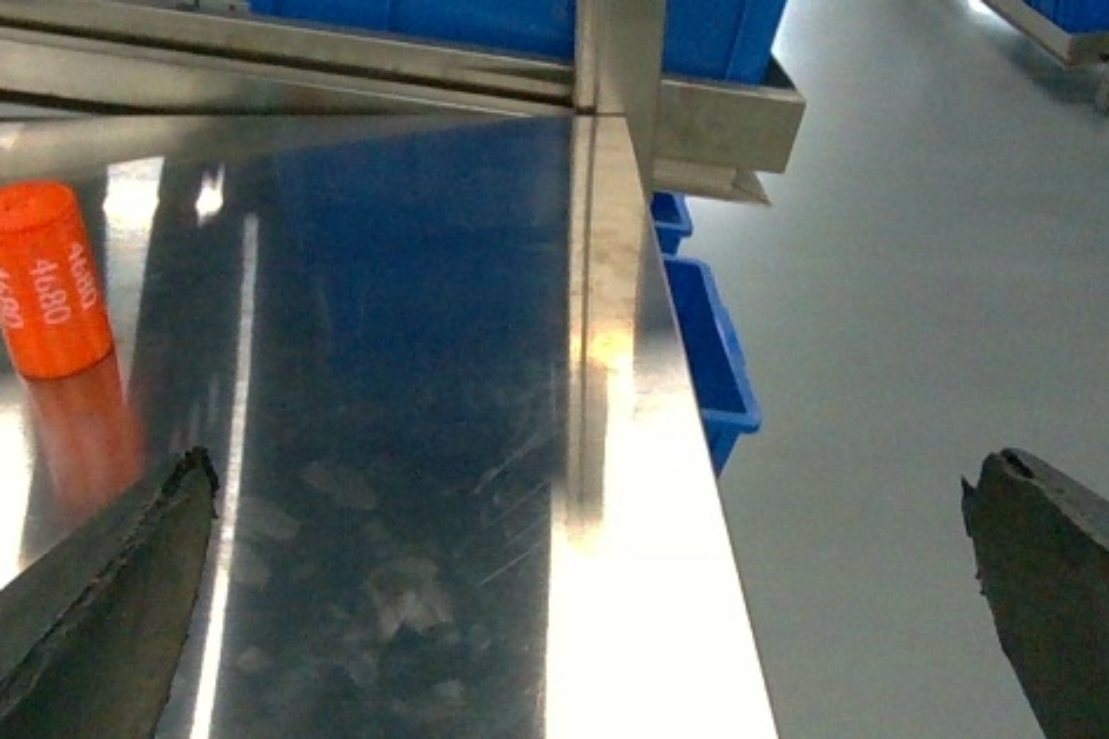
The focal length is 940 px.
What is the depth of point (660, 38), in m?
0.704
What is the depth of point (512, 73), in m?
0.779
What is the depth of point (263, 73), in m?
0.769
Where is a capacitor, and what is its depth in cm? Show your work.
Position in the image: (41, 280)
Opposite edges: (12, 184), (75, 373)
Apparent span = √((75 - 12)² + (373 - 184)²) = 199 px
Actual span ≈ 9.4 cm
Depth = focal length × actual span / apparent span = 940 × 9.4 / 199 = 44.4 cm
